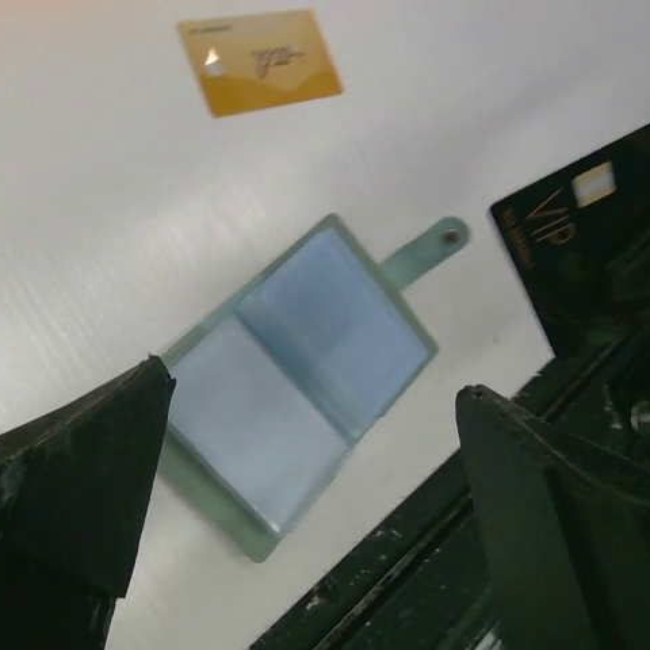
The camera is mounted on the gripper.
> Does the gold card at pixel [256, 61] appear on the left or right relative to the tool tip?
left
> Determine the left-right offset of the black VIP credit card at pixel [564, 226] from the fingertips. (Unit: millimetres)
68 millimetres to the right
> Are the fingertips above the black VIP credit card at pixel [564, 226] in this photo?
no
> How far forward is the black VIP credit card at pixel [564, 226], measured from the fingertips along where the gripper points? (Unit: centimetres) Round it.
approximately 3 centimetres
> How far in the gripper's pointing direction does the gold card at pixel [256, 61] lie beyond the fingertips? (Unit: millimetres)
approximately 222 millimetres
